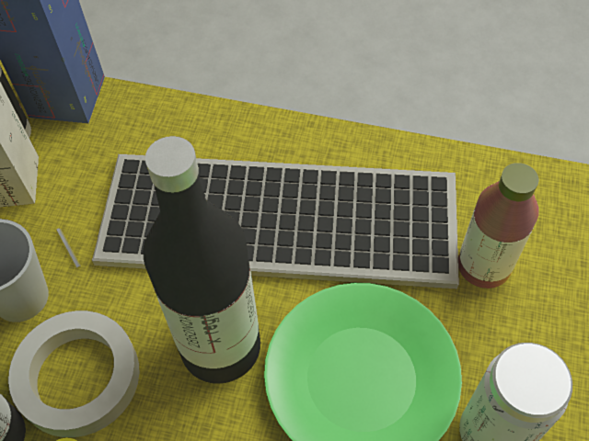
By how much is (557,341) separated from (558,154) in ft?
3.470

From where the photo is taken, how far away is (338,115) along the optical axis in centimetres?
175.8

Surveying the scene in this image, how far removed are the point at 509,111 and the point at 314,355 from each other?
3.946 ft

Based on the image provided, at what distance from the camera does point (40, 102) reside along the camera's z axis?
33.13 inches

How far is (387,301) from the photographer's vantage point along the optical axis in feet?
2.379

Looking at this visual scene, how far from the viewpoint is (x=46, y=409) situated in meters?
0.670

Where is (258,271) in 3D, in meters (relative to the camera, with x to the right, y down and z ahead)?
(-0.035, 0.050, 0.750)

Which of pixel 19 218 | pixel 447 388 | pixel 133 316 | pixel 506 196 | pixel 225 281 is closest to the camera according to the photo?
pixel 225 281

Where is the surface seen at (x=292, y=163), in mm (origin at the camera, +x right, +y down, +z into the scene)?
(-2, -60, 814)

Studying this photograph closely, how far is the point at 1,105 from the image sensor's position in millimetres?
733

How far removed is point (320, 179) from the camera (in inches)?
31.43

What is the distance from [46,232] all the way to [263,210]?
8.85 inches

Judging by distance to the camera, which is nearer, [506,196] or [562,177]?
[506,196]

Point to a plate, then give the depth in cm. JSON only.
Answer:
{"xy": [363, 368], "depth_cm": 70.5}

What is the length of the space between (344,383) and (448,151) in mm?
289

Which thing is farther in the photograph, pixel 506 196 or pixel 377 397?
pixel 377 397

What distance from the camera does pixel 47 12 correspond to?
2.384ft

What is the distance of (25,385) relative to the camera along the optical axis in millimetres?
682
